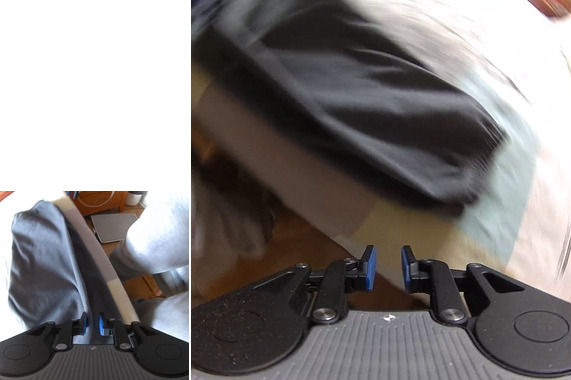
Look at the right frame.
> what depth is the surface at x=472, y=337 at
(in mm)
about 43 millimetres
> If you stretched a string from the surface at x=445, y=309 straight to the surface at x=295, y=294, how long would it be, in mm?
about 50 millimetres
> In this picture, how far from the camera is the surface at x=544, y=319, in mm?
about 41 millimetres
> What is the true 3D distance from the surface at x=472, y=337 to the surface at x=544, y=319, in mm?
about 24 millimetres
> Camera distance of the surface at x=434, y=350, in mm?
about 41 millimetres
> please estimate depth for the surface at x=295, y=294
(in mm)
about 64 millimetres
> does the surface at x=306, y=275 sit closer to the lens than the surface at x=524, y=293 does
(yes/no)
no
> how far is the surface at x=306, y=275 from the surface at x=434, y=350 in real life
(in mm)
about 58 millimetres
